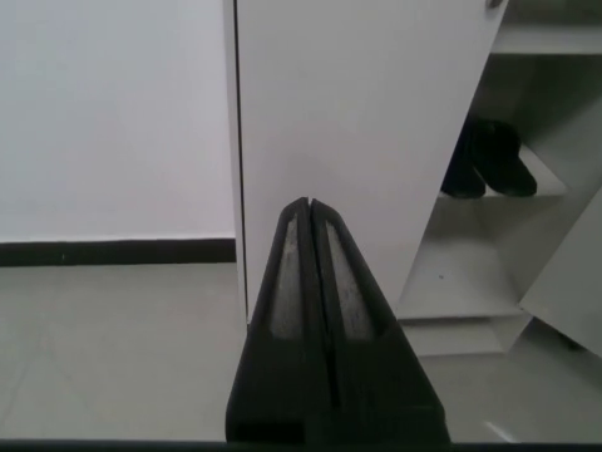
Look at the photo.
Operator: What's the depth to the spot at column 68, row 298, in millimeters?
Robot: 864
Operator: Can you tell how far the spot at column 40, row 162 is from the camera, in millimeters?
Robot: 748
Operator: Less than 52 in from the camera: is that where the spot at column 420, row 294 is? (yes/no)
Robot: yes
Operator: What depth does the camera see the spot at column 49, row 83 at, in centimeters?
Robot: 65.4
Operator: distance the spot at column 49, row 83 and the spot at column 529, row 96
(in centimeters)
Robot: 81.4
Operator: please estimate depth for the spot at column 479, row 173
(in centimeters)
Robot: 67.3
